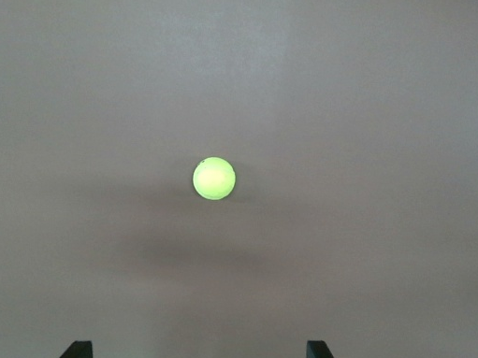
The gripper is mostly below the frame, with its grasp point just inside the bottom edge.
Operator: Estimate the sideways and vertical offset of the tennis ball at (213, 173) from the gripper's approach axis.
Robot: left by 5 mm, up by 83 mm
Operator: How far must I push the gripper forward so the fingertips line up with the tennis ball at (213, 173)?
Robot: 390 mm
